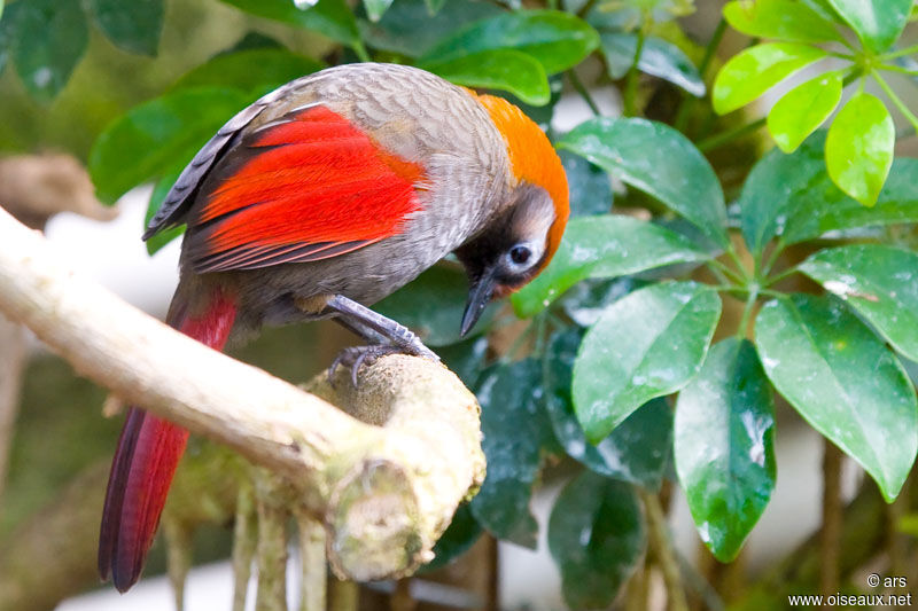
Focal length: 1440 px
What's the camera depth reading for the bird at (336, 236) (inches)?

Around 13 inches

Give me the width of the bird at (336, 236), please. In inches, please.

Around 3 inches

